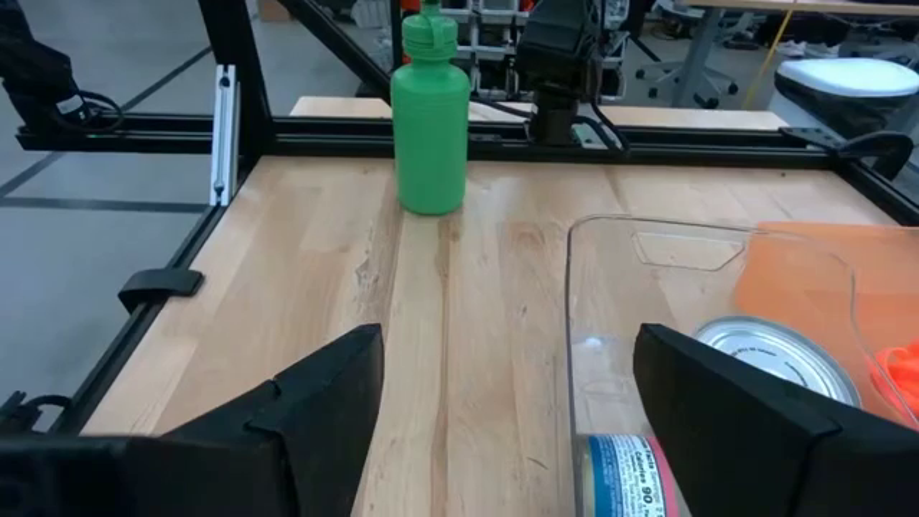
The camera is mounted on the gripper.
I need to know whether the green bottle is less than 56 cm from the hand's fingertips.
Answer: Yes
